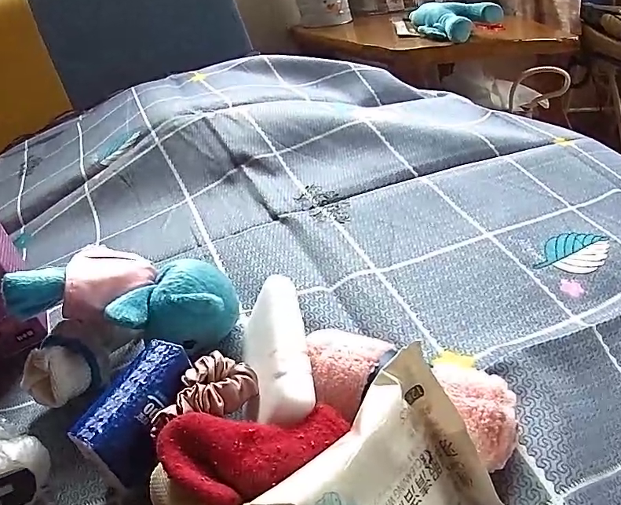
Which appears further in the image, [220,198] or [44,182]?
[44,182]

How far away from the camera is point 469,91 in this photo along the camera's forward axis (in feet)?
3.16

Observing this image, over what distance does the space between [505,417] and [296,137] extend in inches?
15.14

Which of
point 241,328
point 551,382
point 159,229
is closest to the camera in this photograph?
point 551,382

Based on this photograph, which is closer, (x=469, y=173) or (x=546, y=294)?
(x=546, y=294)

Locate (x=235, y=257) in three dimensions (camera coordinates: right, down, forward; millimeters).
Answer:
(-61, 4, 388)

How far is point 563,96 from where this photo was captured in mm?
993

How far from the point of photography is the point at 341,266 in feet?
1.18

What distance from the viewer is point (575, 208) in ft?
1.30

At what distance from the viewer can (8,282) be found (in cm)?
25.1

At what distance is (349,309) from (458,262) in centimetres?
9.5

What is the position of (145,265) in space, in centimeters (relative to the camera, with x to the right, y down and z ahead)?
(-10.4, 0.6, 29.4)

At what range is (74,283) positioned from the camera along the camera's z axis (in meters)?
0.26

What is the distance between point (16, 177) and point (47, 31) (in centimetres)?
35.5

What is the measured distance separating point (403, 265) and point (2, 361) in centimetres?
33.2

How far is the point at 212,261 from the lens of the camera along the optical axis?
388 millimetres

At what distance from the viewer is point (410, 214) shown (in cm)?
41.1

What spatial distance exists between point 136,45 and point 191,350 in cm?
79.2

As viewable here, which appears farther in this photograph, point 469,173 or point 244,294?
point 469,173

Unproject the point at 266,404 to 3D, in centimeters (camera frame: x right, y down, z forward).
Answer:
(-2.0, 6.9, 21.3)

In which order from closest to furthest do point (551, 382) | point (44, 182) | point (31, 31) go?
point (551, 382) → point (44, 182) → point (31, 31)

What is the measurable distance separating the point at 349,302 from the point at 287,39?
1.09 m

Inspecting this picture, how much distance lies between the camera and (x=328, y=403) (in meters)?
0.23
